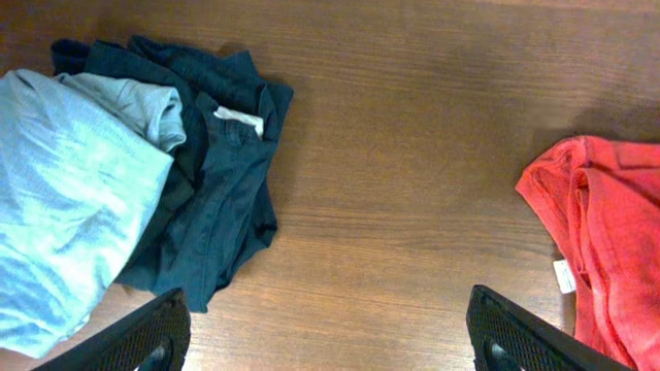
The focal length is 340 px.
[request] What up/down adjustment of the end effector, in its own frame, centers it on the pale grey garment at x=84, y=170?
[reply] Down by 4.0 centimetres.
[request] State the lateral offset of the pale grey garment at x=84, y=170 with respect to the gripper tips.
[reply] Left by 20.8 centimetres.
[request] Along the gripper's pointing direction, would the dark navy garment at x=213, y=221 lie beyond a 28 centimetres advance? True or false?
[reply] False.
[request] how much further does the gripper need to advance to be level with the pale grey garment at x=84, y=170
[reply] Roughly 18.6 centimetres.
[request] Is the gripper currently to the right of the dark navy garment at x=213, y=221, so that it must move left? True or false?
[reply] True.
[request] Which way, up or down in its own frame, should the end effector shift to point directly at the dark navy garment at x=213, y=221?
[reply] Down.
